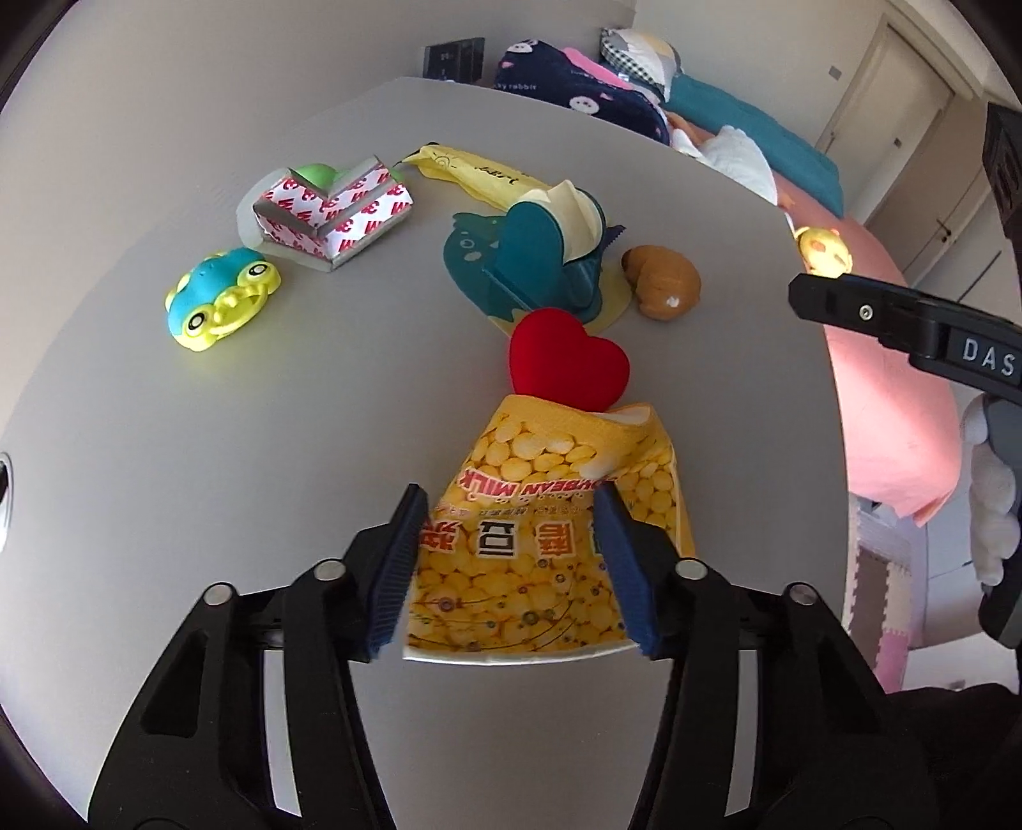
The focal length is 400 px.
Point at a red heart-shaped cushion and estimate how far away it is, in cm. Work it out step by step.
Location: (555, 361)
Endpoints: (510, 344), (628, 374)
Size in the image = √((628 − 510)² + (374 − 344)²) = 122 px
Physical size ≈ 4.6 cm
Depth = focal length × physical size / size in the image = 400 × 4.6 / 122 = 15.1 cm
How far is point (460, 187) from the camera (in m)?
0.22
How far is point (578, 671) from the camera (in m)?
0.11
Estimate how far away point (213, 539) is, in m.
0.11
